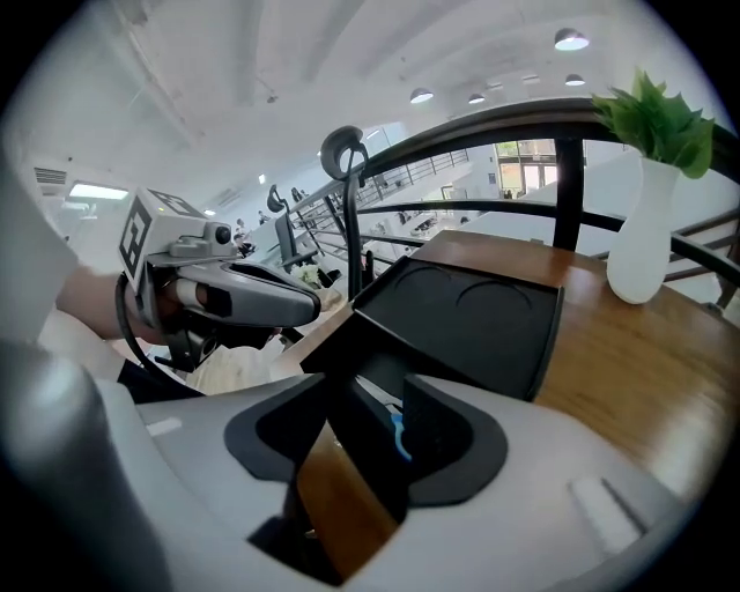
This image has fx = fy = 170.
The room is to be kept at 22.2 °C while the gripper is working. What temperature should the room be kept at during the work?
22.2 °C
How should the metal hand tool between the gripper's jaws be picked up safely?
By its handle, not the tip
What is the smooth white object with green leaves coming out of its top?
A vase
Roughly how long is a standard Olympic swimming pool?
50 metres
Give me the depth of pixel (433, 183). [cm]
547.3 cm
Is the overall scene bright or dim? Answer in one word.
Bright
